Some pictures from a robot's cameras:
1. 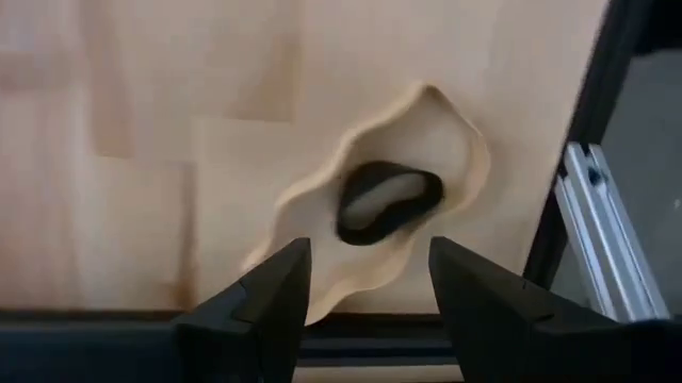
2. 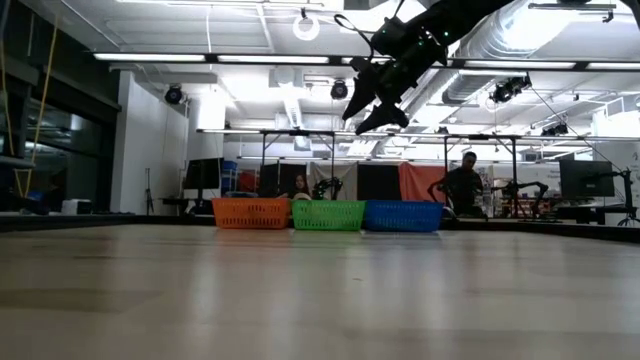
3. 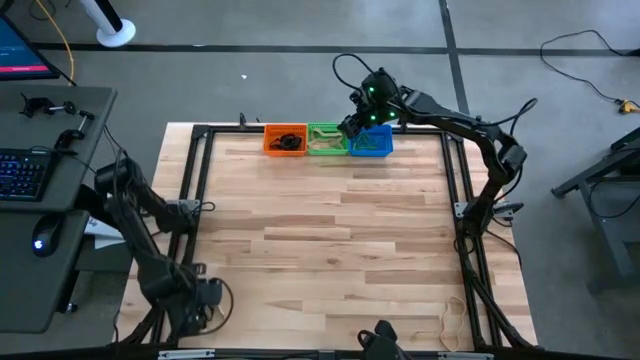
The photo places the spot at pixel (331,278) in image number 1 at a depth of 19.7 centimeters.
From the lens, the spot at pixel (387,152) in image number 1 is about 17.6 centimeters away.
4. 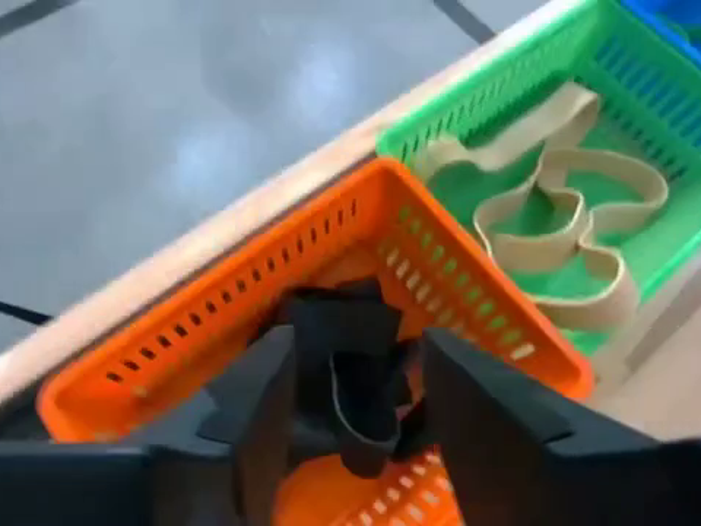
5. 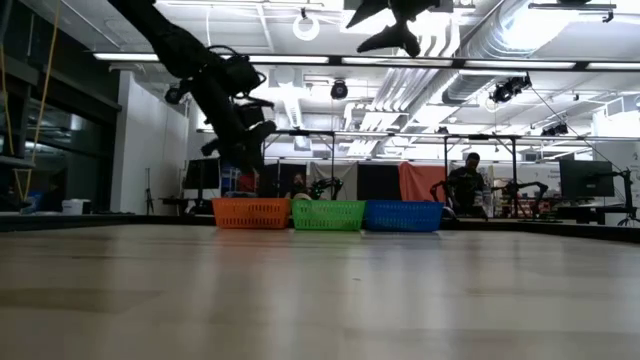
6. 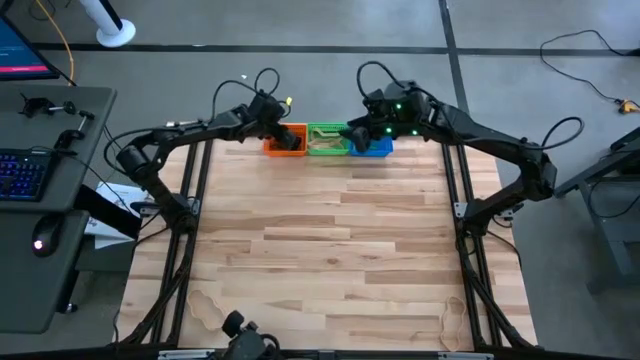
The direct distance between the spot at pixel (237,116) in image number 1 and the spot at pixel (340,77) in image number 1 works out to 5.2 centimeters.
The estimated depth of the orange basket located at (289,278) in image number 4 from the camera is 20.0 centimeters.
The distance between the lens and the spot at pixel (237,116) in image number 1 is 16.1 centimeters.
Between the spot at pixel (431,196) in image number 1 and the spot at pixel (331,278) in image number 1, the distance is 7.2 centimeters.
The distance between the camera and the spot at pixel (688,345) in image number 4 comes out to 23.8 centimeters.
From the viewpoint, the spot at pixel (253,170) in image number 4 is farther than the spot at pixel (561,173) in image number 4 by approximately 94.7 centimeters.
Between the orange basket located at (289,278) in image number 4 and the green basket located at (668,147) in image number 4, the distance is 20.5 centimeters.
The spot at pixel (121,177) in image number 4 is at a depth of 115.5 centimeters.
